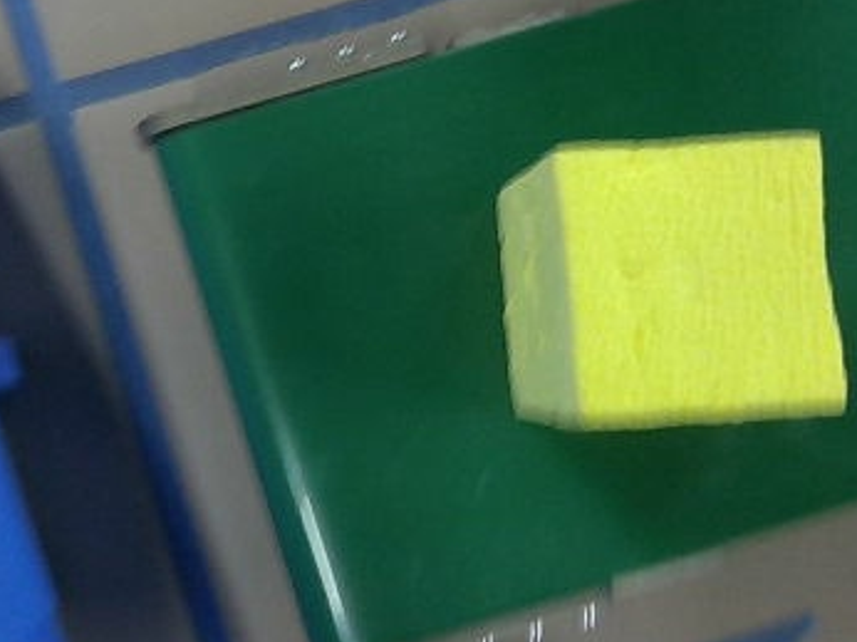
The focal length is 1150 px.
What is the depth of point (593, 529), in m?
0.291
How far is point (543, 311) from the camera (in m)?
0.273
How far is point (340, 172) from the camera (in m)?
0.295
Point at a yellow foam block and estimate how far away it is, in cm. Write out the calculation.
Position in the image: (665, 263)
Opposite edges: (506, 293), (824, 271)
Size in the image = sqrt((824 - 506)^2 + (293 - 271)^2) = 319 px
True size ≈ 7.4 cm
Depth = focal length * true size / size in the image = 1150 * 7.4 / 319 = 26.7 cm
